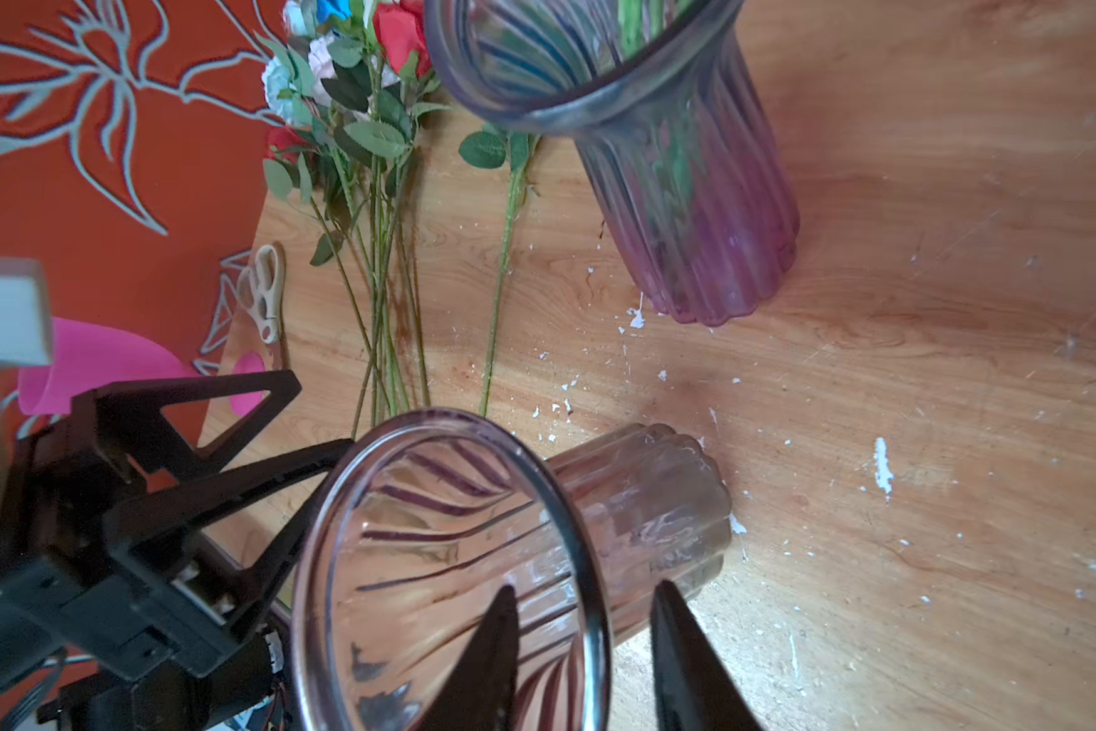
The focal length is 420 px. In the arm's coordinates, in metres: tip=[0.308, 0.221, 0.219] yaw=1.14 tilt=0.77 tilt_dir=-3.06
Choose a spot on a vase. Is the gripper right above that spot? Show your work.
Vase: at (653, 103)
Going straight down, the gripper lands at: (591, 607)
Gap right in the picture ≈ 0.017 m
Gap up in the picture ≈ 0.116 m
Picture right, in the arm's axes = (cos(yaw), sin(yaw)) = (cos(1.14), sin(1.14)) = (0.418, 0.909)
Picture up, in the arm's axes = (-sin(yaw), cos(yaw)) = (-0.909, 0.418)
Move = gap right × picture right + gap up × picture up = 0.017 × (0.418, 0.909) + 0.116 × (-0.909, 0.418) = (-0.098, 0.064) m
New position = tip + move = (0.308, 0.221) + (-0.098, 0.064) = (0.210, 0.285) m
Distance to move = √((-0.098)² + 0.064²) = 0.117 m
Lined up (within 0.02 m)? 0.117 ≥ 0.02, so no
